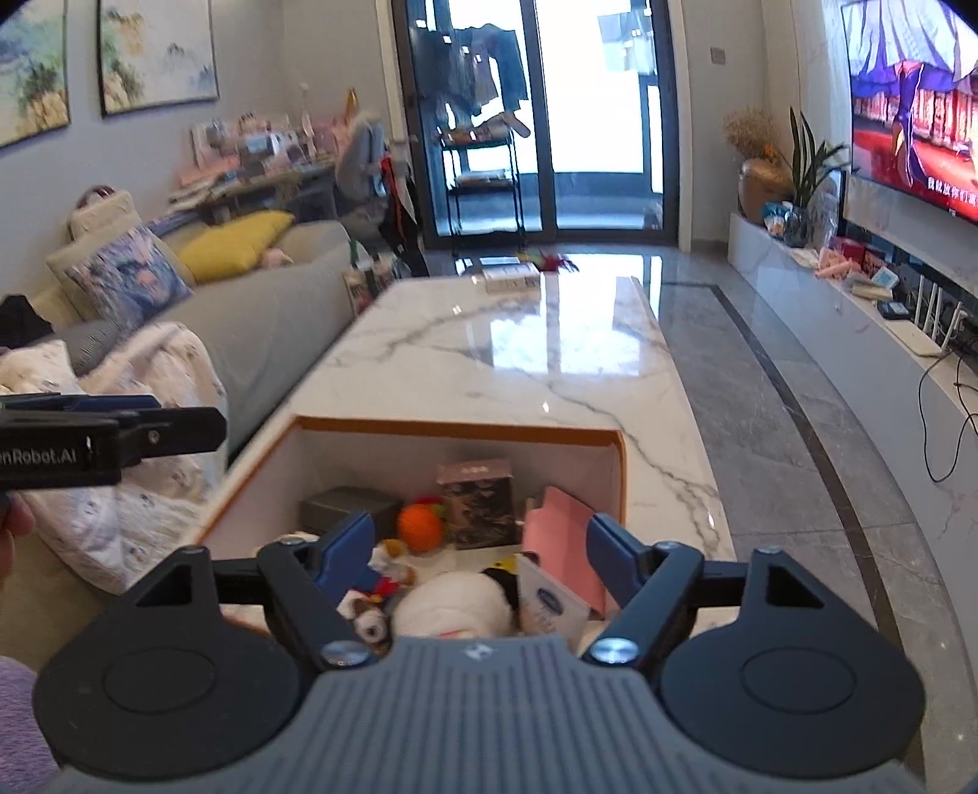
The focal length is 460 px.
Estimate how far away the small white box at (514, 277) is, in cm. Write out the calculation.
Physical size ≈ 11.8 cm
Edges: (484, 281), (540, 275)
Size in pixels = sqrt((540 - 484)^2 + (281 - 275)^2) = 56 px
Distance from the camera = focal length * physical size / size in pixels = 460 * 11.8 / 56 = 96.9 cm
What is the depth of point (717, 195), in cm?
224.3
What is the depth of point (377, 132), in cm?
182.1
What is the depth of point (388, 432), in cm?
39.2
